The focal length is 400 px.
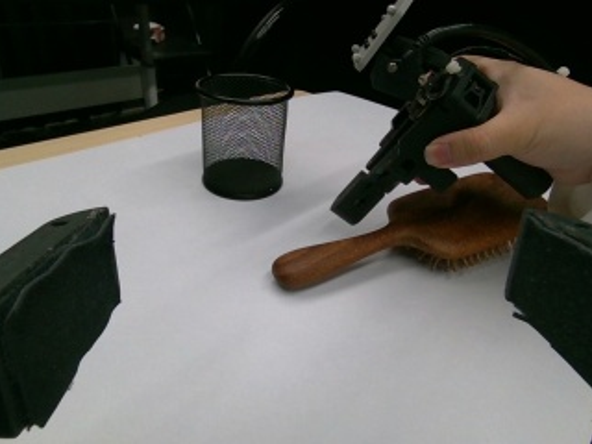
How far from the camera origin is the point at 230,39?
2036 millimetres

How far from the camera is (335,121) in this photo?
0.606 metres

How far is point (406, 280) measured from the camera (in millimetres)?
313

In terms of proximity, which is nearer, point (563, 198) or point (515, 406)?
point (515, 406)

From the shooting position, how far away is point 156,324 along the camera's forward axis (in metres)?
0.253

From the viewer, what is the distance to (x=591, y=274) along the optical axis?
7.2 cm

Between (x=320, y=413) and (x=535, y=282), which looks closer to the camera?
(x=535, y=282)

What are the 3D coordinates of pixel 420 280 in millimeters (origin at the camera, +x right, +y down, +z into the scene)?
(97, 46, 315)

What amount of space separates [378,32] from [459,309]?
0.197 metres

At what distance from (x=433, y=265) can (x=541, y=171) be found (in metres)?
0.104

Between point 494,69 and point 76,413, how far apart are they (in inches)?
12.70

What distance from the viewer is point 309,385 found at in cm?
22.8

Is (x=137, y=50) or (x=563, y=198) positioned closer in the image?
(x=563, y=198)

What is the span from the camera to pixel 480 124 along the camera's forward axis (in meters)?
0.251

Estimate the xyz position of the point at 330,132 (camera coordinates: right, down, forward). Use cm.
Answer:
(4.8, -12.6, 56.5)

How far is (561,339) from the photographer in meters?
0.080

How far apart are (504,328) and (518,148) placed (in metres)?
0.123

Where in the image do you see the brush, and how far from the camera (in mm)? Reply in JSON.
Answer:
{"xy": [413, 230], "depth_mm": 313}
